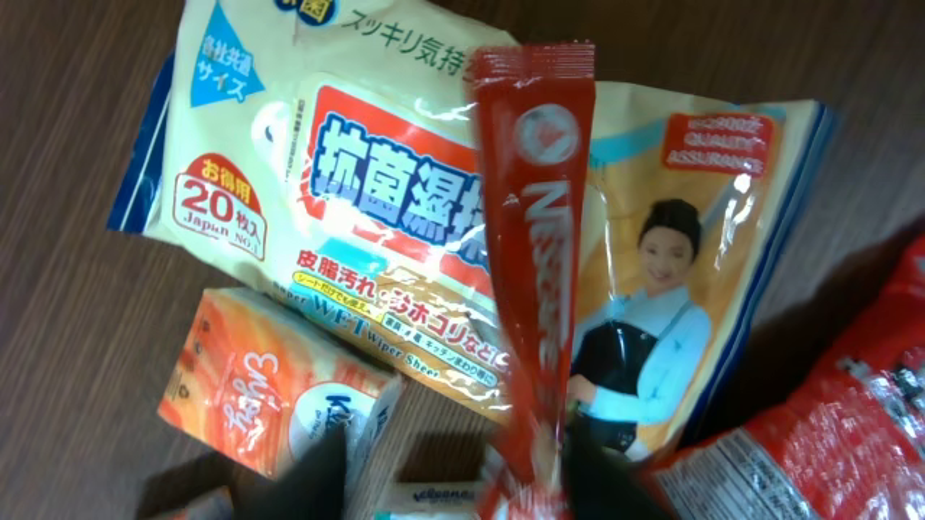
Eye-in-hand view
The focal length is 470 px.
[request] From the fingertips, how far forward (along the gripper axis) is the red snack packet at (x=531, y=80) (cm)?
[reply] Approximately 3.9 centimeters.
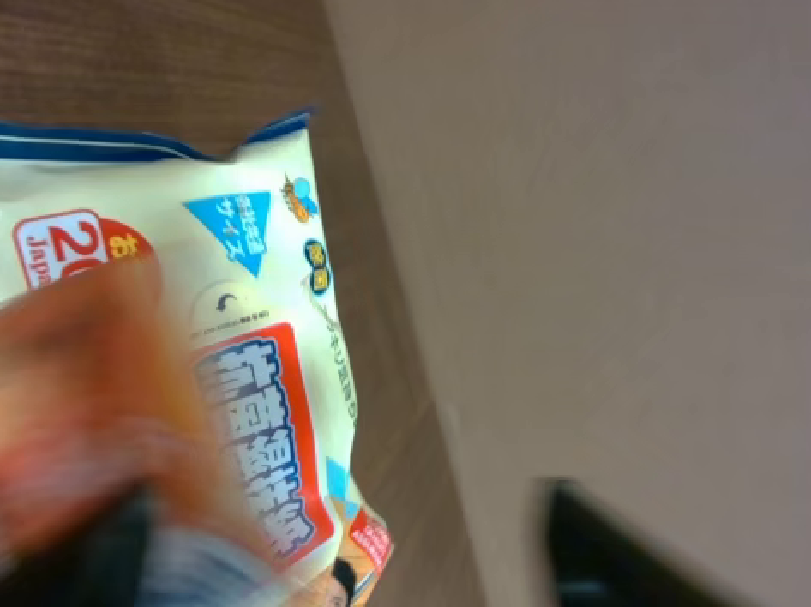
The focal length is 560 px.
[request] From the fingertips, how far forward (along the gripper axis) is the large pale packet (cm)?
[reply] Approximately 6.7 centimeters.
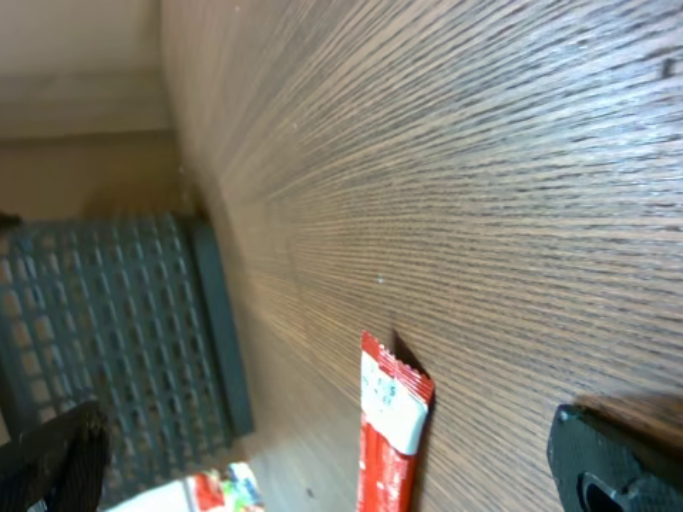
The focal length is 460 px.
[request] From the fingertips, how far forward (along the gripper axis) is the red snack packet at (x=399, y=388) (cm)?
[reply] Approximately 5.3 centimeters.
